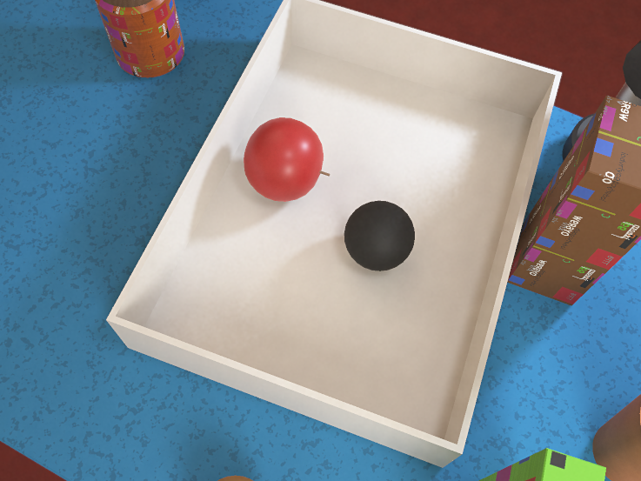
I want to know how far the box at 598,202 is from the camera. (in mm) Reply in plain English.
=> I'd say 481 mm.
From the camera, how far is the point at 412,364 (mm)? Reply in plain English.
=> Roughly 593 mm.
If I'm looking through this camera, how far away is the ball at 379,236 (mm)? Reply in plain English.
=> I'd estimate 581 mm.
